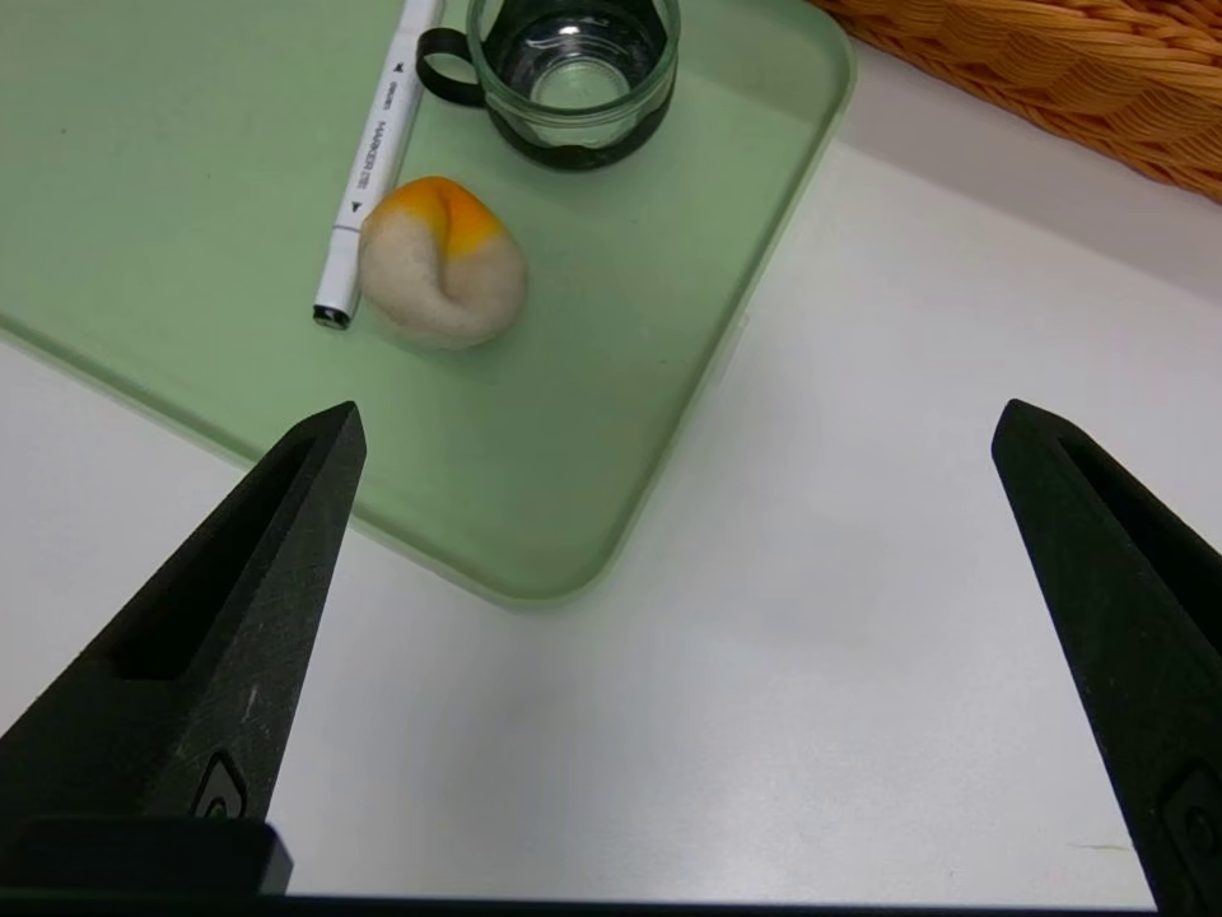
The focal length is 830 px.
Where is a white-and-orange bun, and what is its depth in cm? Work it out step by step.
Position in the image: (442, 263)
Edges: (379, 206), (503, 330)
Apparent size = sqrt((503 - 379)^2 + (330 - 206)^2) = 175 px
Actual size: about 6.0 cm
Distance from the camera = focal length * actual size / apparent size = 830 * 6.0 / 175 = 28.5 cm
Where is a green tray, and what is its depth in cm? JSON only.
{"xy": [69, 157], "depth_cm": 34.4}
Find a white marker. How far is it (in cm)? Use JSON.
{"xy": [379, 150], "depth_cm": 32.8}
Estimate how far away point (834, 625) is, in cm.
30.3
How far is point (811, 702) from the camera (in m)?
0.298
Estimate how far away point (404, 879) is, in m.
0.291
